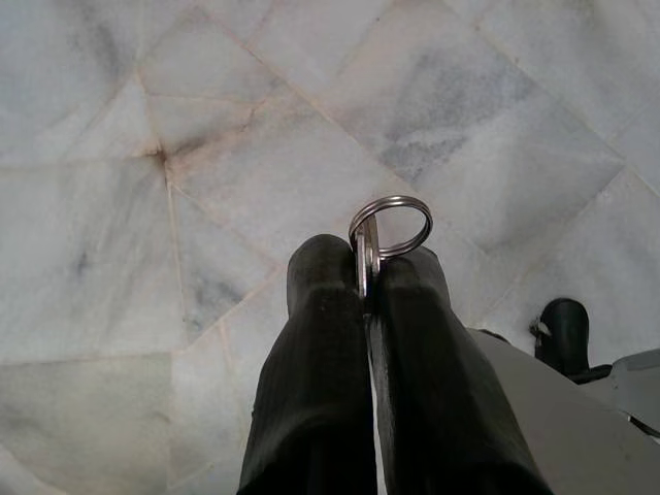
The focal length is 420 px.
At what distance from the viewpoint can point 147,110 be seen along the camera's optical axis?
2.267ft

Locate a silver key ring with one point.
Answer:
(392, 219)

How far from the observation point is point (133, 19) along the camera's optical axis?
2.269ft

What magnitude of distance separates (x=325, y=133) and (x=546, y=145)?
1.142 ft

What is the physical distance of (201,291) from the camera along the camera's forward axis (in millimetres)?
690

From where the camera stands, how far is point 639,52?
25.70 inches

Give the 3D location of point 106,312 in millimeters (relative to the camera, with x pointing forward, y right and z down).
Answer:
(704, -382, 111)

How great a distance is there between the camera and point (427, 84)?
66.6cm

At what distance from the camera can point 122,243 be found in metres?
0.70

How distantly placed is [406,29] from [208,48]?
12.69 inches

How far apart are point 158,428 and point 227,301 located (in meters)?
0.25

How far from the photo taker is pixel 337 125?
0.67 meters

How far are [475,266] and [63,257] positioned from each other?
683mm

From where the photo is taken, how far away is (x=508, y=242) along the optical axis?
0.66m

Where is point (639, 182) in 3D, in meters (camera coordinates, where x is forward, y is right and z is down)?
(0.650, 0.478, -0.102)
